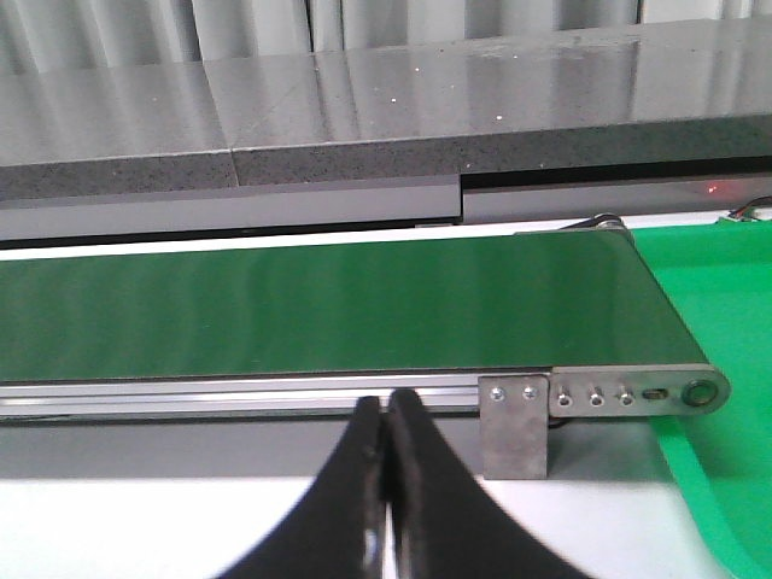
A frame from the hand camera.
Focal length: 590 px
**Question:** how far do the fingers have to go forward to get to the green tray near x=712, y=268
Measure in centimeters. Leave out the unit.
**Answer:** 34

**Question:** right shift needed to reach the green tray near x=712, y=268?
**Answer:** yep

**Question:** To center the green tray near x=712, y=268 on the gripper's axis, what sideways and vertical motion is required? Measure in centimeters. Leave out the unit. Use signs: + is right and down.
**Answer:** 26, 9

